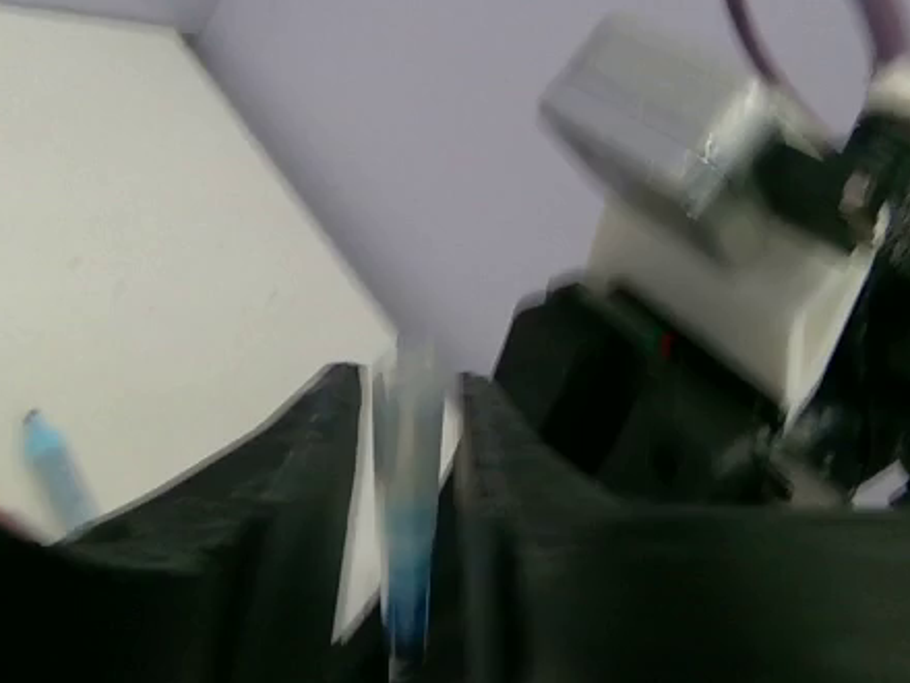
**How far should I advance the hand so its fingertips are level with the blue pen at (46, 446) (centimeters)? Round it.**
Approximately 16 cm.

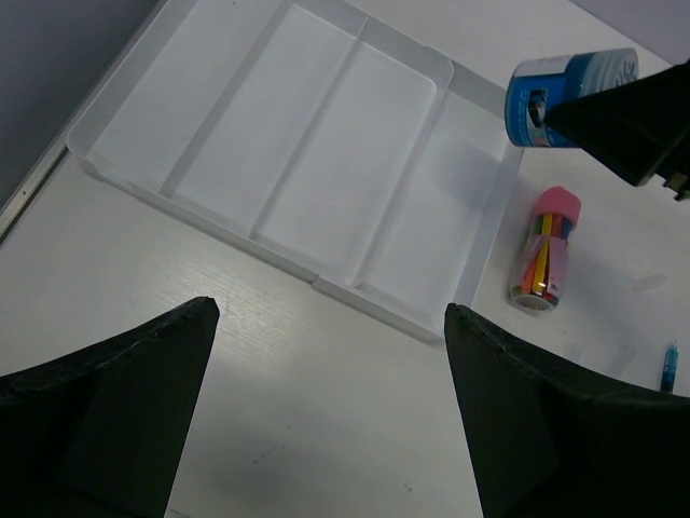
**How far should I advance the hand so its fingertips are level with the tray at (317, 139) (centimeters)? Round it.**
Approximately 27 cm.

